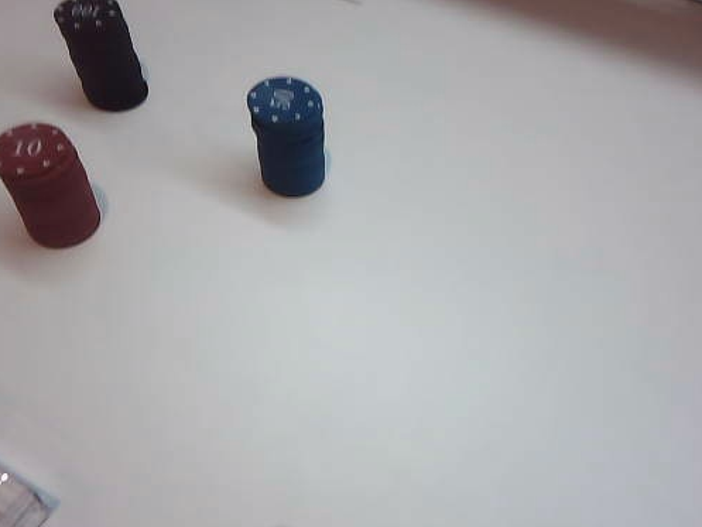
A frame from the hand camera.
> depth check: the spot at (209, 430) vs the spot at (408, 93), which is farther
The spot at (408, 93) is the more distant one.
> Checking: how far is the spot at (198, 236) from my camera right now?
Maybe 36.4 centimeters.
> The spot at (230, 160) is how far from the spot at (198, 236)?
Around 6.4 centimeters, point to point.
